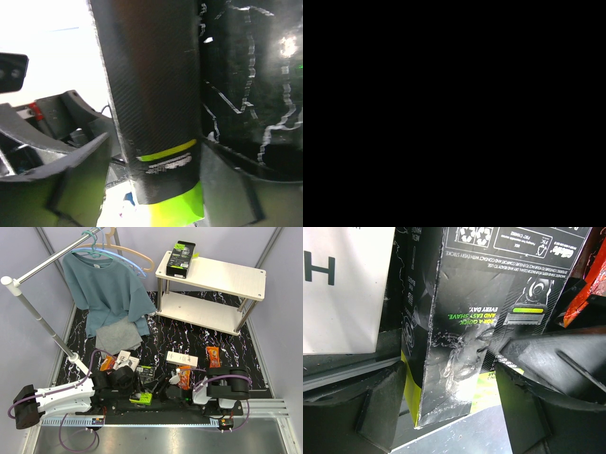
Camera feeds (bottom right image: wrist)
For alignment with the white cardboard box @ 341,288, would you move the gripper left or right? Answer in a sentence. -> The white cardboard box @ 341,288 lies to the gripper's left.
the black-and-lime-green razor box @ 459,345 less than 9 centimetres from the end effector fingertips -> yep
